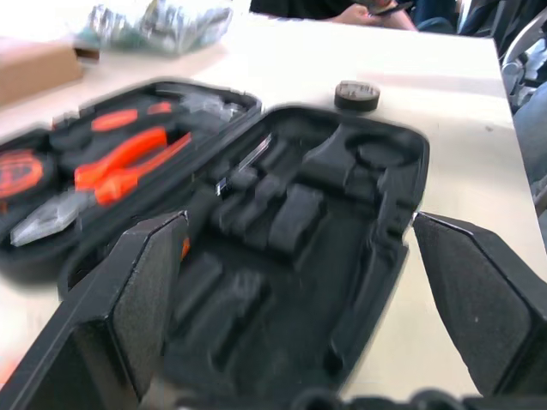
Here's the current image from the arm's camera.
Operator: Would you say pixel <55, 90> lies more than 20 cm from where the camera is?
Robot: Yes.
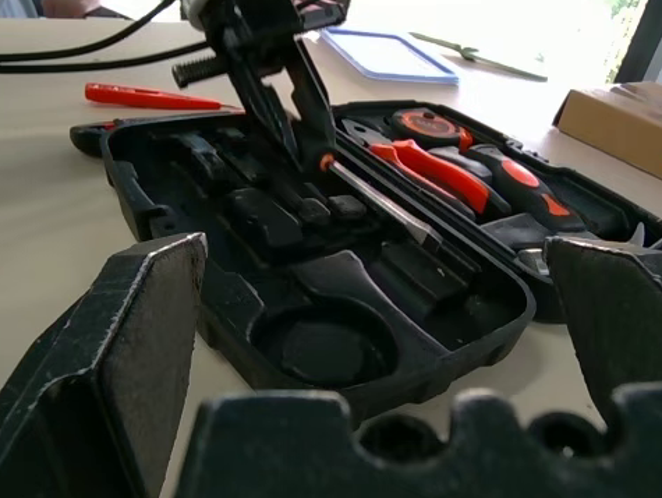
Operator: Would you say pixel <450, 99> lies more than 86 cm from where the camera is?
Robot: No.
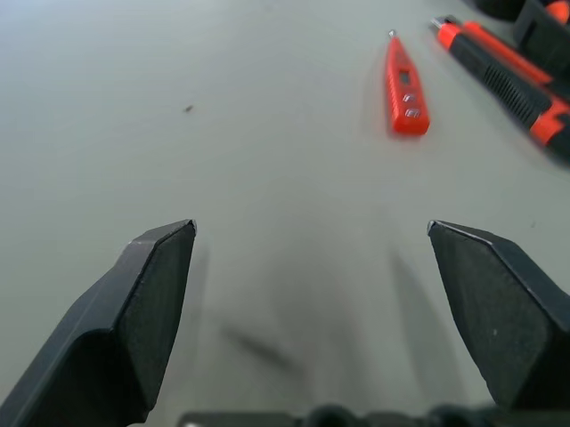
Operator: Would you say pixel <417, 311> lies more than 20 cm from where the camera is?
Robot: No.
